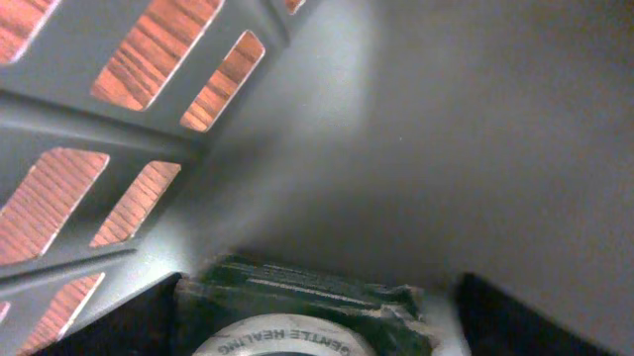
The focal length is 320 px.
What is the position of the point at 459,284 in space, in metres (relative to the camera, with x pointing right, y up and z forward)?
(0.041, -0.031, 0.094)

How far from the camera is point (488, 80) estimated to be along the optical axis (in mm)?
97

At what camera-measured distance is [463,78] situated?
0.320ft

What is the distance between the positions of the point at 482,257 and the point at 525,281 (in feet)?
0.047

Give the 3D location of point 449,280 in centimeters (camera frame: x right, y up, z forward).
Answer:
(4.0, -3.2, 9.9)

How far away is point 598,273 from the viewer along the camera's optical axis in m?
0.095

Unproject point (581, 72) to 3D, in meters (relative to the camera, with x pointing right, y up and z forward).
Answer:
(0.078, 0.031, 0.094)

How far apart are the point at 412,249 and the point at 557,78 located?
0.067 metres

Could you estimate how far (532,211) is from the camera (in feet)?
0.316

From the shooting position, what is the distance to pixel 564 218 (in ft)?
0.313

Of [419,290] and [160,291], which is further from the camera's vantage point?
[419,290]

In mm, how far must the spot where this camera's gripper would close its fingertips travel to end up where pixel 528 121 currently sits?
81

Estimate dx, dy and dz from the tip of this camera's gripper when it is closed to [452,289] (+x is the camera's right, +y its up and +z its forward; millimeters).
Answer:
(42, 0, 3)

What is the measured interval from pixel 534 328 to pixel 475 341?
2.6cm

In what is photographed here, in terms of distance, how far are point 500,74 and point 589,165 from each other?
0.038 m

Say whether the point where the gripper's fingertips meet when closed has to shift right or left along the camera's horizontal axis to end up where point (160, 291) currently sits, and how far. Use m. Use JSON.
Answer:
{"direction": "left", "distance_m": 0.038}

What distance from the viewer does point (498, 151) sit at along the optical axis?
0.097m

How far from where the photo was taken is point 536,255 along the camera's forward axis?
0.096 m

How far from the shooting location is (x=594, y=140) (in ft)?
0.309

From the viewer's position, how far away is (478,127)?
9.7 centimetres
